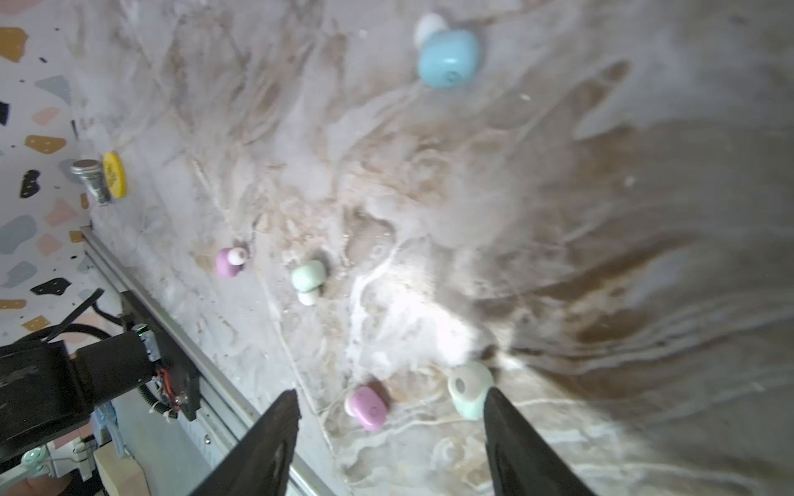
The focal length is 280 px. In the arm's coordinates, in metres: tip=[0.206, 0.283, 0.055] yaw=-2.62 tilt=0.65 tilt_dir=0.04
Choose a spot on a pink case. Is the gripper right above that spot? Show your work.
Pink case: at (365, 405)
Where the gripper would land: (443, 349)
Error right in the image ~ -0.038 m
Error up in the image ~ -0.038 m
Image right, in the arm's axes = (cos(yaw), sin(yaw)) = (cos(-2.62), sin(-2.62)) = (-0.867, -0.498)
Image up, in the arm's axes = (-sin(yaw), cos(yaw)) = (0.498, -0.867)
Move = error right * image right + error up * image up = -0.038 * (-0.867, -0.498) + (-0.038) * (0.498, -0.867) = (0.014, 0.052) m
Target = tip + move = (0.206, 0.283) + (0.014, 0.052) = (0.220, 0.335) m
Length of the move = sqrt(0.014**2 + 0.052**2) = 0.054 m
Lined up (within 0.02 m)? 0.054 >= 0.02, so no
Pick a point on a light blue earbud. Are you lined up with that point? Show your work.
Light blue earbud: at (450, 48)
Where the gripper would land: (443, 349)
Error right in the image ~ 0.007 m
Error up in the image ~ 0.110 m
Image right, in the arm's axes = (cos(yaw), sin(yaw)) = (cos(-2.62), sin(-2.62)) = (-0.867, -0.498)
Image up, in the arm's axes = (-sin(yaw), cos(yaw)) = (0.498, -0.867)
Move = error right * image right + error up * image up = 0.007 * (-0.867, -0.498) + 0.110 * (0.498, -0.867) = (0.049, -0.099) m
Target = tip + move = (0.206, 0.283) + (0.049, -0.099) = (0.255, 0.184) m
Length of the move = sqrt(0.049**2 + (-0.099)**2) = 0.110 m
Lined up (within 0.02 m)? 0.110 >= 0.02, so no
